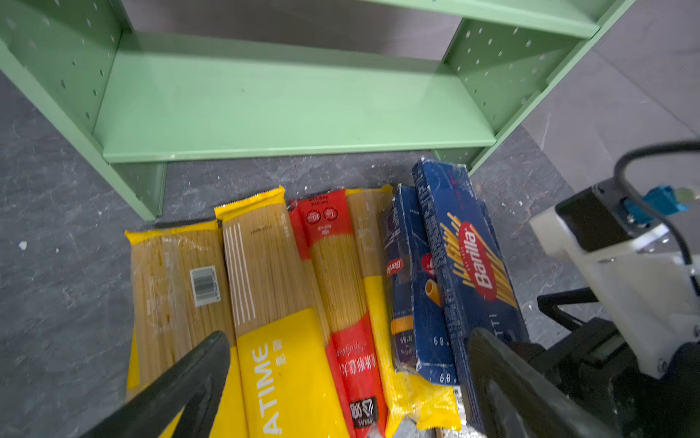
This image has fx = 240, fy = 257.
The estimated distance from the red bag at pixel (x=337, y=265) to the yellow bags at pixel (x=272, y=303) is 9.2 cm.
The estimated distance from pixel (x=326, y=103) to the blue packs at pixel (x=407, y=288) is 24.2 cm.
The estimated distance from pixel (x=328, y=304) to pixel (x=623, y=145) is 70.4 cm.
